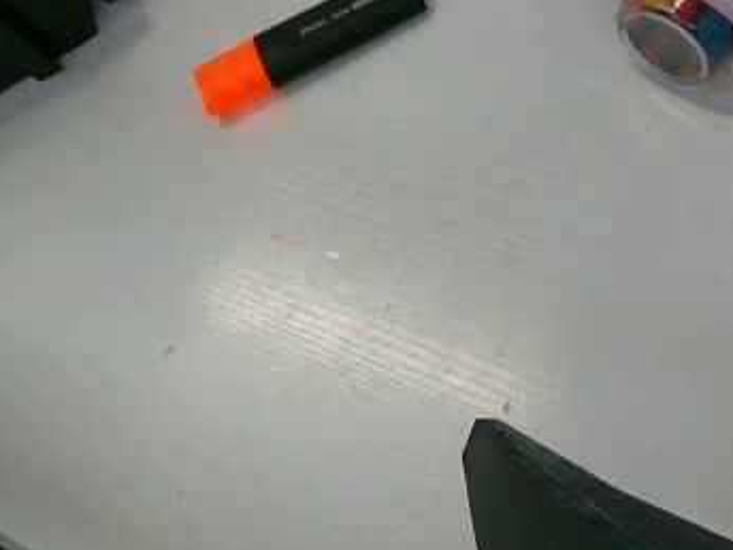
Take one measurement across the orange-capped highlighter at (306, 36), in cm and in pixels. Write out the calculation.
True size ≈ 2.4 cm
Edge pixels: (296, 16), (322, 65)
Apparent size = √((322 − 296)² + (65 − 16)²) = 55 px
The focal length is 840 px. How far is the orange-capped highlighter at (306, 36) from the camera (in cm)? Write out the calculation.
Depth = focal length × true size / apparent size = 840 × 2.4 / 55 = 36.7 cm
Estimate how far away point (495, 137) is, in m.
0.328
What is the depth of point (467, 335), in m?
0.316
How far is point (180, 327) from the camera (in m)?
0.369
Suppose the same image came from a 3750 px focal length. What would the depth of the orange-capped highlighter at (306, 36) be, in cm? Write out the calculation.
Depth = focal length × true size / apparent size = 3750 × 2.4 / 55 = 163.6 cm
